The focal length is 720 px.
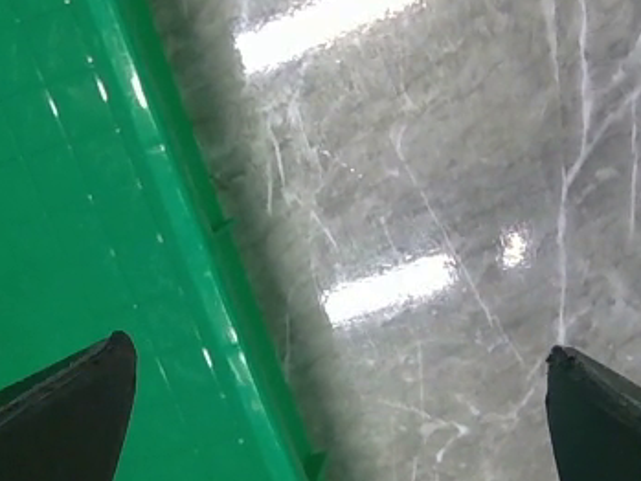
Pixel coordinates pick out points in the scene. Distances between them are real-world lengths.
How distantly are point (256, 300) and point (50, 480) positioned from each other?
0.23 metres

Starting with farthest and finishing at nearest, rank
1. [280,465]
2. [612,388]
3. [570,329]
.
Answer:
[570,329] → [280,465] → [612,388]

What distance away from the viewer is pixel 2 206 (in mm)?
358

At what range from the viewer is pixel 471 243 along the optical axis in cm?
32.1

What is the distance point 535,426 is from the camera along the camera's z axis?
13.33 inches

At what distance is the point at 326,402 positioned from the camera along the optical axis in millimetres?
357

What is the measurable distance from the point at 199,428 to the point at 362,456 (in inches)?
3.35

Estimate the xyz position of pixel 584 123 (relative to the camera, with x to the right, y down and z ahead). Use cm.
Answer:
(11.2, -4.9, 29.8)

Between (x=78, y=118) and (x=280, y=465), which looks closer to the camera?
(x=280, y=465)

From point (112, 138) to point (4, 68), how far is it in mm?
58

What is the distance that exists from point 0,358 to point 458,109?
0.27 meters

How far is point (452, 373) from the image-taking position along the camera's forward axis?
13.36 inches

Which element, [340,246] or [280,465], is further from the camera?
[340,246]

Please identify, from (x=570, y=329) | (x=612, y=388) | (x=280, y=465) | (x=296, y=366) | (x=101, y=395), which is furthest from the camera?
(x=296, y=366)

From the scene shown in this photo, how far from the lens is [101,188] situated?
346mm

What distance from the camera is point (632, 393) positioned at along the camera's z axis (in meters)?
0.11

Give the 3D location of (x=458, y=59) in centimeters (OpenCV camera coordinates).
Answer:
(5.8, -7.6, 30.2)

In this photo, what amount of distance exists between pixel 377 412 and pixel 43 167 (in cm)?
19.8

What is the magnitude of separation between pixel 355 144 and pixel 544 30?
0.09 metres

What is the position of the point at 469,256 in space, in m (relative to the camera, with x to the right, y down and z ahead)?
(0.068, 0.007, 0.323)

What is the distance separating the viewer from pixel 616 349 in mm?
321

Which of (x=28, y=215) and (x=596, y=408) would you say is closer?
(x=596, y=408)

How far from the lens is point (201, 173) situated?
1.025ft
